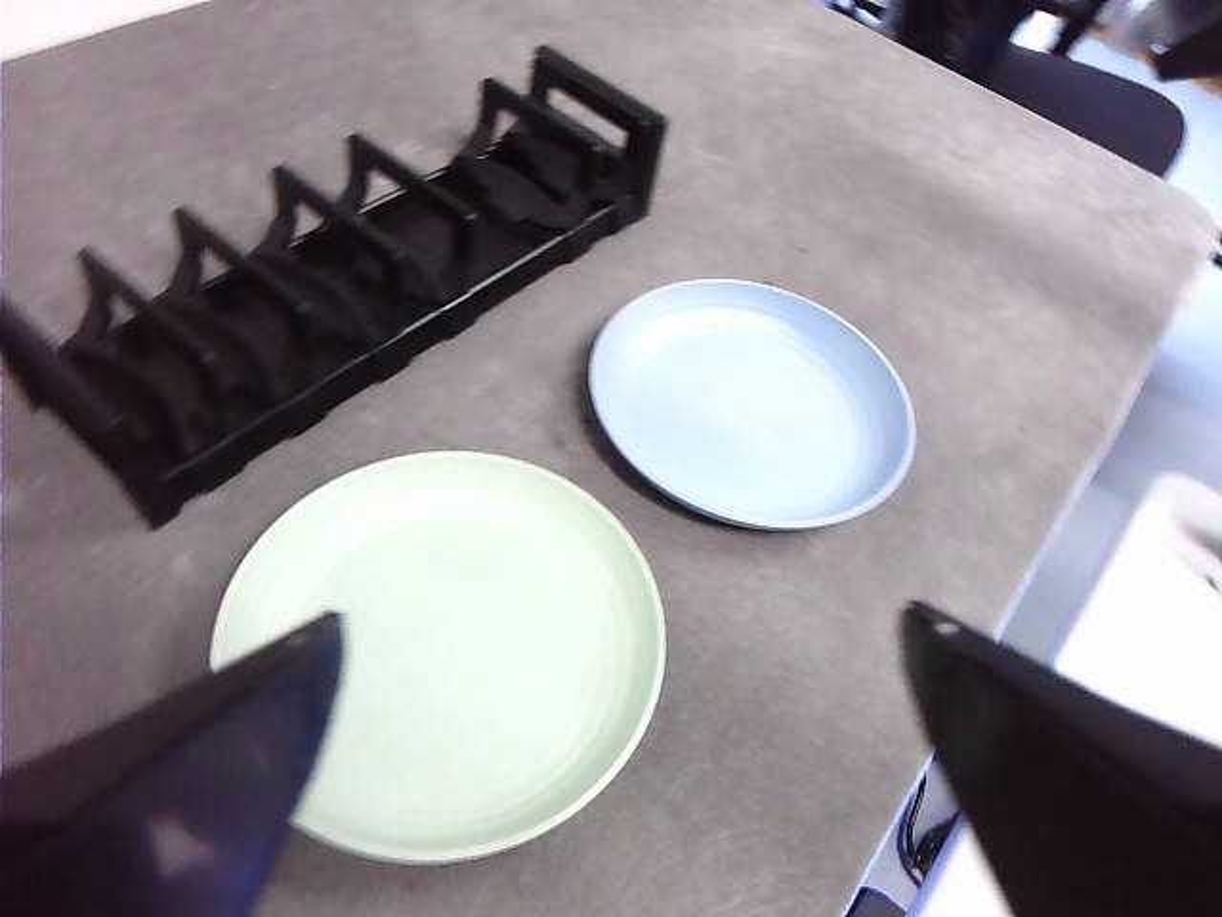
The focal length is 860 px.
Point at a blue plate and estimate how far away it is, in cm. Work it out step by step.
Pixel: (749, 396)
Edge pixels: (589, 357), (913, 454)
Apparent size = sqrt((913 - 589)**2 + (454 - 357)**2) = 338 px
True size ~ 20.3 cm
Depth = focal length * true size / apparent size = 860 * 20.3 / 338 = 51.7 cm
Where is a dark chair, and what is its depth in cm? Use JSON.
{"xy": [1089, 96], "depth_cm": 162.9}
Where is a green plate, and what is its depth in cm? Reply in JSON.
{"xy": [445, 646], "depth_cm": 41.3}
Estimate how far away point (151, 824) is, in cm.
8.6
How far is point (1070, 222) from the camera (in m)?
0.75
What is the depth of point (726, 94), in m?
0.79
